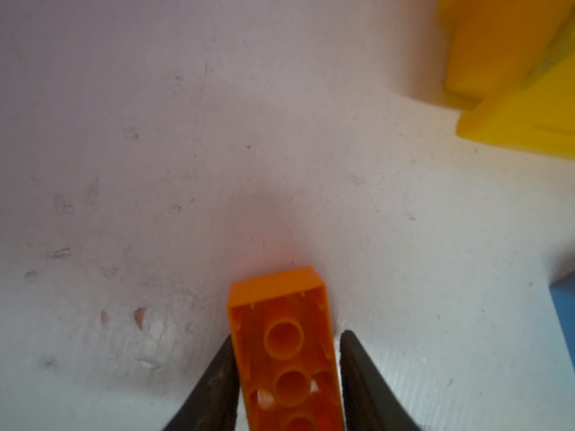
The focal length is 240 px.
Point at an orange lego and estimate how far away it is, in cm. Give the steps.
Pixel: (285, 297)
Edge pixels: (237, 361), (333, 347)
Span in the image = sqrt((333 - 237)^2 + (361 - 347)^2) = 97 px
Real span ≈ 3.1 cm
Depth = focal length * real span / span in the image = 240 * 3.1 / 97 = 7.7 cm
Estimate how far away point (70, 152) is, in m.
0.085
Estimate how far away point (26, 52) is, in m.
0.081
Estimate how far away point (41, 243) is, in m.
0.086
